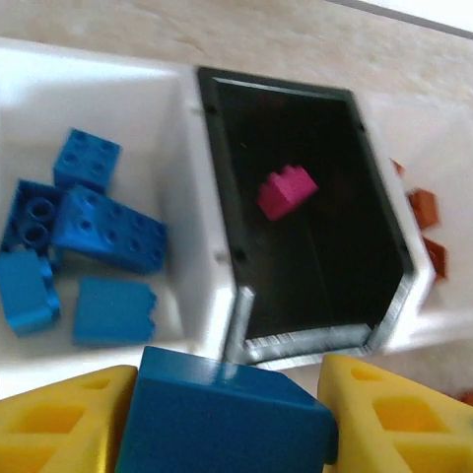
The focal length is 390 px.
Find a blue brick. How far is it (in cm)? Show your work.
Position in the image: (88, 158)
Edges: (59, 154), (112, 174)
Apparent size = √((112 - 59)² + (174 - 154)²) = 57 px
Physical size ≈ 3.1 cm
Depth = focal length × physical size / apparent size = 390 × 3.1 / 57 = 21.2 cm
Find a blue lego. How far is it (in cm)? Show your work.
Position in the image: (203, 414)
Edges: (130, 409), (328, 409)
Apparent size = 328 - 130 = 198 px
Physical size ≈ 3.4 cm
Depth = focal length × physical size / apparent size = 390 × 3.4 / 198 = 6.7 cm
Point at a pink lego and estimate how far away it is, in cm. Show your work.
Position in the image: (287, 189)
Edges: (261, 207), (306, 173)
Apparent size = √((306 - 261)² + (207 - 173)²) = 56 px
Physical size ≈ 4.3 cm
Depth = focal length × physical size / apparent size = 390 × 4.3 / 56 = 29.9 cm
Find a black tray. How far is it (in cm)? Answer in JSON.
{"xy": [324, 273], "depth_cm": 29.7}
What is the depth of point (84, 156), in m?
0.226
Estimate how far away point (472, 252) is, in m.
0.312
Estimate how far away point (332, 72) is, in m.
0.412
